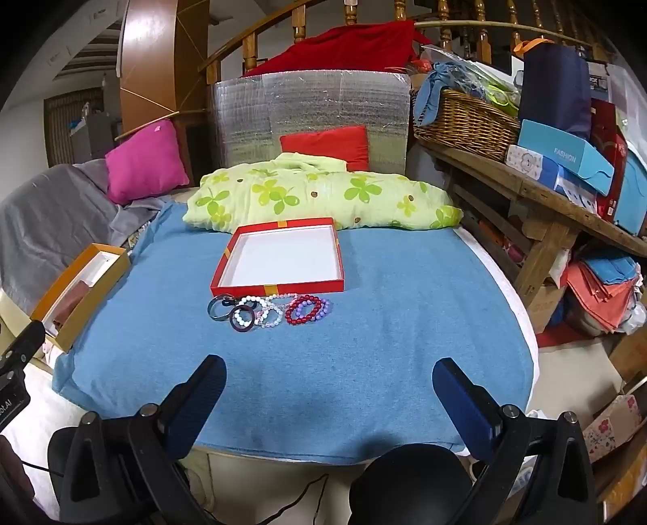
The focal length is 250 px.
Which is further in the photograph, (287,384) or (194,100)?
(194,100)

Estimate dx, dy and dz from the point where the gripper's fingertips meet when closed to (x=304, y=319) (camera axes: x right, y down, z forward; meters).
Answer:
(-0.040, 0.021, 0.283)

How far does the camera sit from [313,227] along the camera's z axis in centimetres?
66.8

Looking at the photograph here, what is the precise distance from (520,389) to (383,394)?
0.855 ft

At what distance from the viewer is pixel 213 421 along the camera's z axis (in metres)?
0.29

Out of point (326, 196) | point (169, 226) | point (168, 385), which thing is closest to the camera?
point (168, 385)

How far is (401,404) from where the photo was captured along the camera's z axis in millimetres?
314

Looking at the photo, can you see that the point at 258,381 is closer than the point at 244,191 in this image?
Yes

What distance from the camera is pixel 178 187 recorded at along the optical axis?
0.90 meters

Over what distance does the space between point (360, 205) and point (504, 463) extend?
663 mm

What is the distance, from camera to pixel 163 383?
0.33 metres

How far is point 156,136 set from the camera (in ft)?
2.43

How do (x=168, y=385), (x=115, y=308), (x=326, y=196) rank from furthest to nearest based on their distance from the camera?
1. (x=326, y=196)
2. (x=115, y=308)
3. (x=168, y=385)

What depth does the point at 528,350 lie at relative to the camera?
36.3 cm

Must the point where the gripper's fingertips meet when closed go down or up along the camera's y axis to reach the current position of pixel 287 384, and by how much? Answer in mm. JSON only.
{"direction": "down", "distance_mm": 108}

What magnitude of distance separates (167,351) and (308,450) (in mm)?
298

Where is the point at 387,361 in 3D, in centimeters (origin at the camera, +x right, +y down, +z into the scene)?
(9.1, 11.7, 36.2)

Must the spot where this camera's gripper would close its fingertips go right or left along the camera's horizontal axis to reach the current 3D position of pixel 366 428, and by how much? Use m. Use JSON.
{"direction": "right", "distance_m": 0.051}

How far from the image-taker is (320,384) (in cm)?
33.9

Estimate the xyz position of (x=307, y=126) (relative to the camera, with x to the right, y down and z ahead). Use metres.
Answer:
(-0.097, -0.775, 1.032)

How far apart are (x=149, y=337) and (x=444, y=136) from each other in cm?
103.0

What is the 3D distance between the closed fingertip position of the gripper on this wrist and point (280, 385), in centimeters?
24.5

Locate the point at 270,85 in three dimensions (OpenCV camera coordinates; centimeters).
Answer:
(-27.2, -94.8, 87.8)

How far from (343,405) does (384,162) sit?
1139 millimetres

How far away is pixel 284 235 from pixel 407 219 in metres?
0.34

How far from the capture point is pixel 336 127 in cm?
103.2

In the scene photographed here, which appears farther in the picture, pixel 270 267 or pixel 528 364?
pixel 270 267
